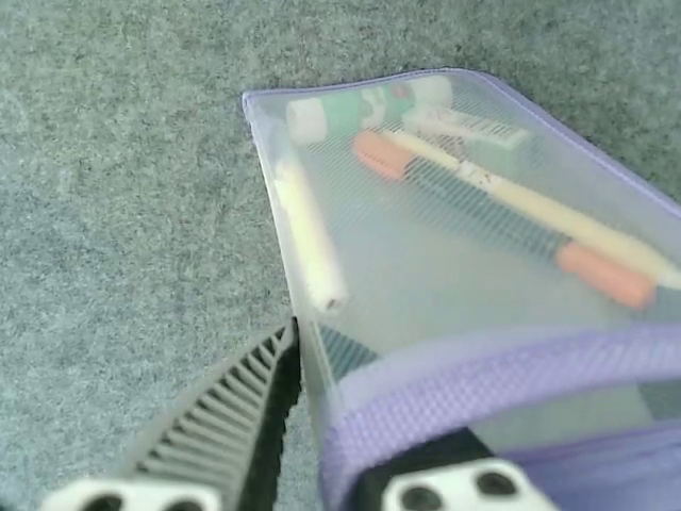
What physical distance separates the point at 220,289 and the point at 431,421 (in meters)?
0.200

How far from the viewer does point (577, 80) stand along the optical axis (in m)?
0.262

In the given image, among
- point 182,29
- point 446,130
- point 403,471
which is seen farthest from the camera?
point 182,29

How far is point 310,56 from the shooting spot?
0.850 feet

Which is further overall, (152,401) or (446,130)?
(152,401)

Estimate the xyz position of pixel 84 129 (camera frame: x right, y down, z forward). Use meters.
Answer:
(-0.136, -0.068, 0.260)

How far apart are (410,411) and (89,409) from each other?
24.6 centimetres

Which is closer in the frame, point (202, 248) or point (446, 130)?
point (446, 130)

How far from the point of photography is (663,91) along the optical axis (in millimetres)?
263

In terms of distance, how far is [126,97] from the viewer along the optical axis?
0.259 metres

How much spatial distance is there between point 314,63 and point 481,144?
0.108m

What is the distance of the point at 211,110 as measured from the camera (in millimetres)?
260

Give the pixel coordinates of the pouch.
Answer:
(447, 277)

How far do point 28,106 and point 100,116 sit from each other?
39 mm

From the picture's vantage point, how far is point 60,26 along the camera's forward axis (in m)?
0.256

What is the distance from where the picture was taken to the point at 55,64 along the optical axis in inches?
10.14

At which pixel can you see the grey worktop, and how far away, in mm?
(129, 160), 261 mm

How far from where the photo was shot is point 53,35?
0.842 ft

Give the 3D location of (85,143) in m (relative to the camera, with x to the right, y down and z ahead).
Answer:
(-0.136, -0.061, 0.260)
